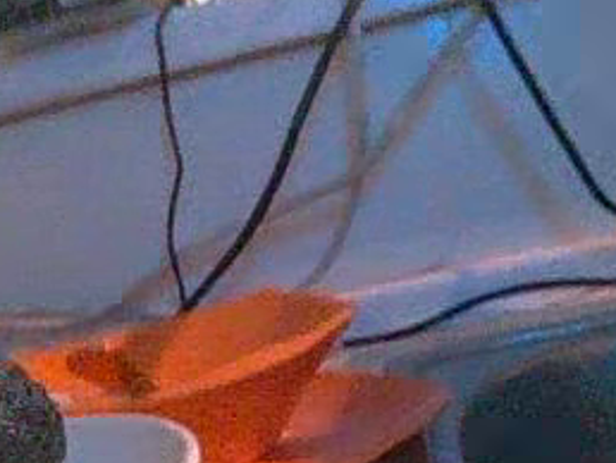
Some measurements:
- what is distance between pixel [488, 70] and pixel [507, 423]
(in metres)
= 0.226
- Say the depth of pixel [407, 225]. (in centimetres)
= 62.5
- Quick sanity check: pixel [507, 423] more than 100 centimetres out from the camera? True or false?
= False.
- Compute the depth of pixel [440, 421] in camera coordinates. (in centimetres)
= 43.7
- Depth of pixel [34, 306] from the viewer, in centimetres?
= 64.3
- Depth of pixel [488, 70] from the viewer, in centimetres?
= 60.3
